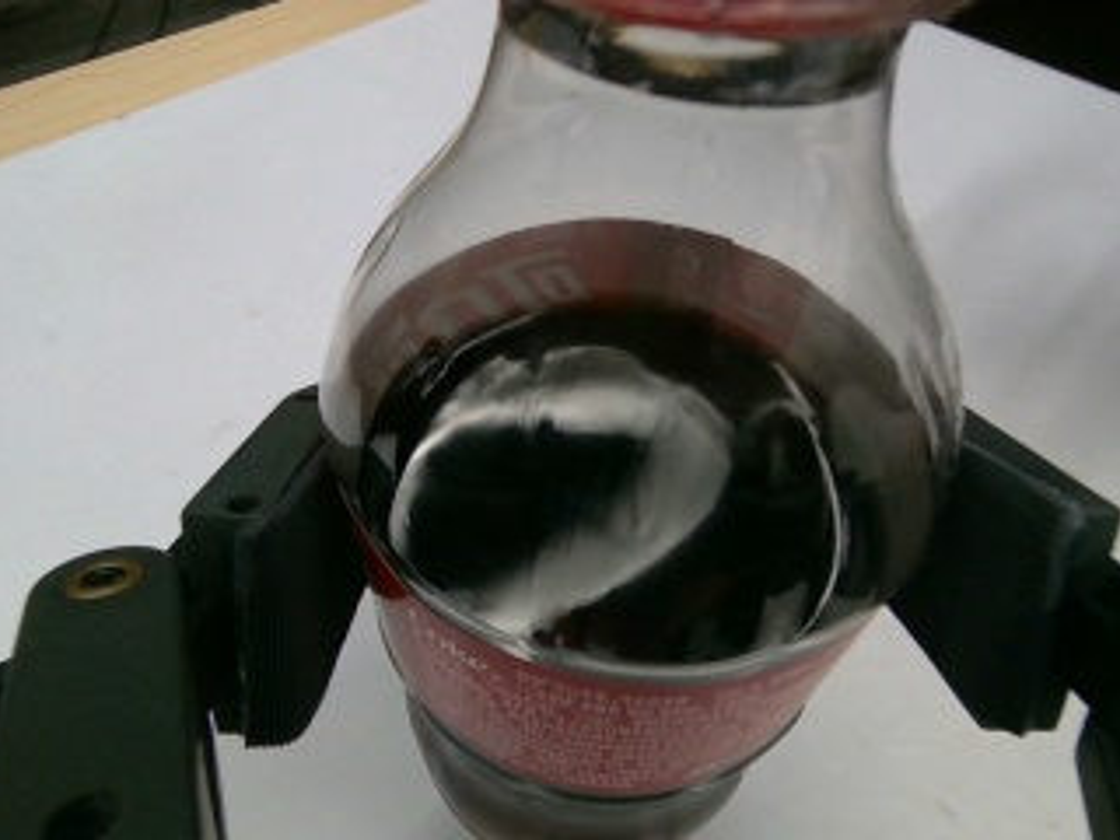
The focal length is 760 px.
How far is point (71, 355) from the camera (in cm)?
24.3
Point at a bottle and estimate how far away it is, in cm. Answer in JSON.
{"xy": [642, 383], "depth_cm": 6.6}
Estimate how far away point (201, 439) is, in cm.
22.6
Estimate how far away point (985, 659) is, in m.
0.084
